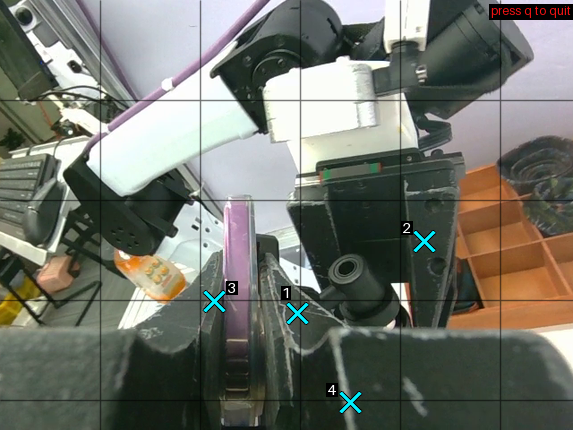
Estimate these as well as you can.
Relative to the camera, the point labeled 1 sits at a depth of 0.09 m.
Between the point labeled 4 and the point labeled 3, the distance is 0.06 m.
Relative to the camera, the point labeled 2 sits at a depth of 0.19 m.
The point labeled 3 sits 0.09 m from the camera.
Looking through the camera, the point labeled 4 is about 0.03 m away.
